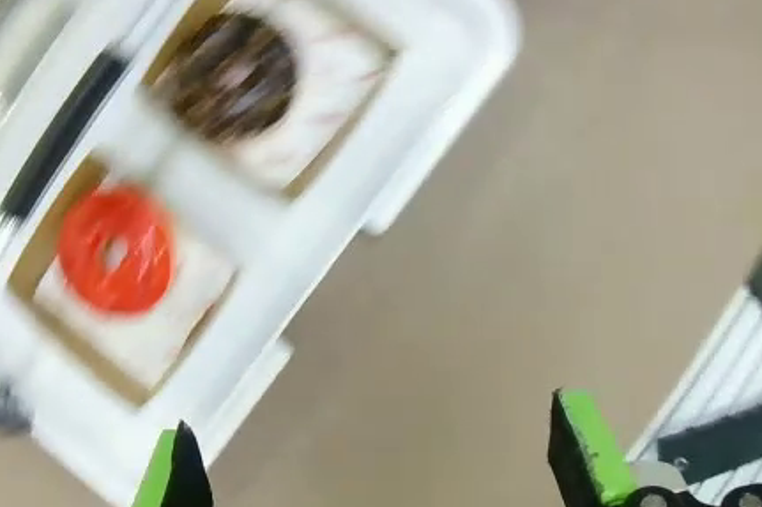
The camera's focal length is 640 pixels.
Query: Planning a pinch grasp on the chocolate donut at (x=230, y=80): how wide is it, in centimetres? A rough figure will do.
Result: 9 centimetres.
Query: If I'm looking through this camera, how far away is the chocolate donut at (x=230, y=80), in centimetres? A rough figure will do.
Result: 43 centimetres.
